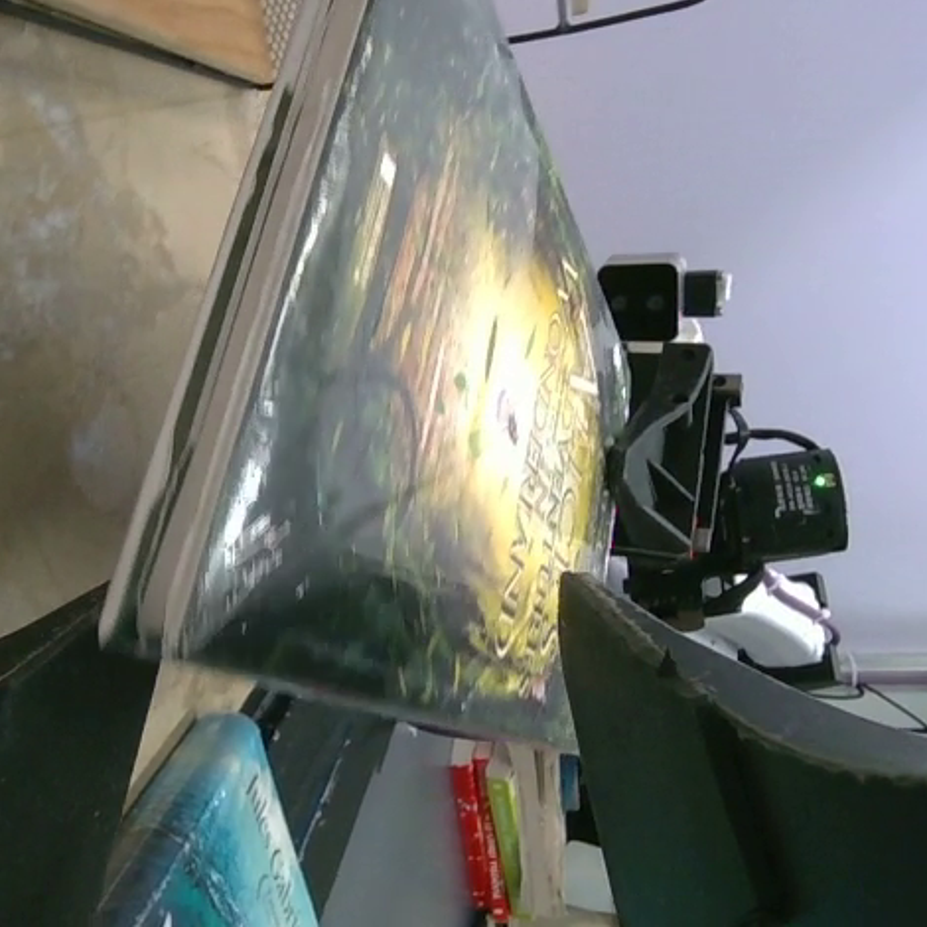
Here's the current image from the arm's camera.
Would moving the dark blue-grey book at (375, 492) rightward in the camera view bring it horizontally closer to the light blue book at (204, 858)? Format: JSON
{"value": "no"}

If I tell someone to run a cable straight from the camera to one object, which needs less cable, the light blue book at (204, 858) or the dark blue-grey book at (375, 492)? Format: JSON
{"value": "the dark blue-grey book"}

To protect a centred gripper from the light blue book at (204, 858), on which side should a bumper pad go, right or left? Format: JSON
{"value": "left"}

Would `dist(the light blue book at (204, 858)) < dist(the dark blue-grey book at (375, 492))` evaluate to true, with dist measured from the camera? Format: JSON
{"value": "no"}

